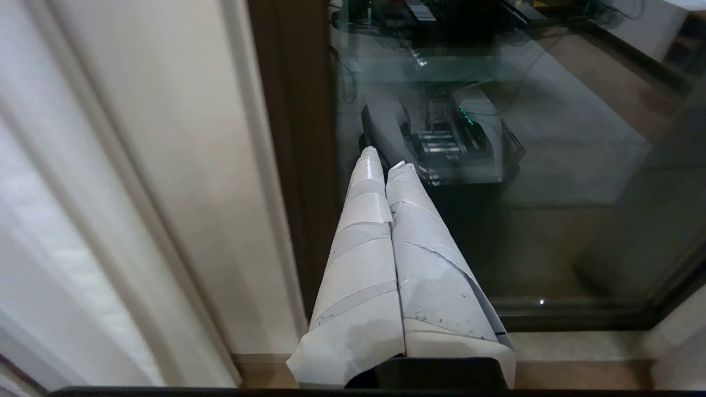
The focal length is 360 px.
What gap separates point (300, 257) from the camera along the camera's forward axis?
81.2 cm

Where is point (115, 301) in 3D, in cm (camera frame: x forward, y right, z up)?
(63.2, -42.4, -17.3)

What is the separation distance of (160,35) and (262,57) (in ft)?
0.430

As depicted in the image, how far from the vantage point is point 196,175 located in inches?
24.48

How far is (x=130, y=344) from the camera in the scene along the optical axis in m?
0.716

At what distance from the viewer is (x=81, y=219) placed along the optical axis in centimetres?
55.2

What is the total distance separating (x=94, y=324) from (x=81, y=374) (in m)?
0.109

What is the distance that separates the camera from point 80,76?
0.436 m

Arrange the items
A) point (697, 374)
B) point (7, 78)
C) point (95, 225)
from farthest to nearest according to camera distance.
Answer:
point (697, 374) → point (95, 225) → point (7, 78)

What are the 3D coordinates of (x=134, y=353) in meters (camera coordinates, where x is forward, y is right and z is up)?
(0.726, -0.448, -0.304)

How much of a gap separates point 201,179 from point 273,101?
7.86 inches

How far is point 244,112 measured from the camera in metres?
0.556

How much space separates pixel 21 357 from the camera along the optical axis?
1.935 ft

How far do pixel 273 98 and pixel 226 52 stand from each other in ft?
0.300

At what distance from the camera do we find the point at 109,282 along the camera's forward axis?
0.602 m

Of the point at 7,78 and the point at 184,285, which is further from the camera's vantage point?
the point at 184,285

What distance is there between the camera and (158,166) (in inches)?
23.31

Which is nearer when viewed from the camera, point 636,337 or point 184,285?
point 184,285

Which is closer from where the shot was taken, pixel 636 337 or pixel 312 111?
pixel 312 111

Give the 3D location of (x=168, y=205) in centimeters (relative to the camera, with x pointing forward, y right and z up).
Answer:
(65.1, -33.7, -0.1)

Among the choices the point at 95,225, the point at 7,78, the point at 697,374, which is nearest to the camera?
the point at 7,78

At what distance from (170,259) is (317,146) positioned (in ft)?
1.160

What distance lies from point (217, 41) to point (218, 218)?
0.341 meters
